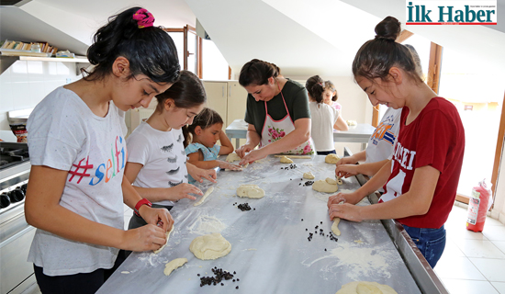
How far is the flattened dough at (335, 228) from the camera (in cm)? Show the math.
Opposite edges: (336, 217), (336, 236)
Real span ≈ 6.9 cm
Span in the image = 236 - 217 = 19 px
Focal length ≈ 330 px
Depth = focal length · real span / span in the image = 330 · 6.9 / 19 = 119.8 cm
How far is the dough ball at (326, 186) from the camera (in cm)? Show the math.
Opposite edges: (312, 184), (337, 191)
Real span ≈ 12.7 cm
Span in the image = √((337 - 312)² + (191 - 184)²) = 26 px
Depth = focal length · real span / span in the image = 330 · 12.7 / 26 = 161.2 cm
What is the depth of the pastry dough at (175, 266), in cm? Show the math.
Opposite edges: (163, 273), (186, 258)
Real span ≈ 8.0 cm
Span in the image = √((186 - 163)² + (273 - 258)²) = 27 px
Depth = focal length · real span / span in the image = 330 · 8.0 / 27 = 97.8 cm
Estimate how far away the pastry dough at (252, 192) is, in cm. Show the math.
Opposite edges: (236, 190), (264, 192)
Real span ≈ 13.5 cm
Span in the image = √((264 - 236)² + (192 - 190)²) = 28 px
Depth = focal length · real span / span in the image = 330 · 13.5 / 28 = 159.1 cm
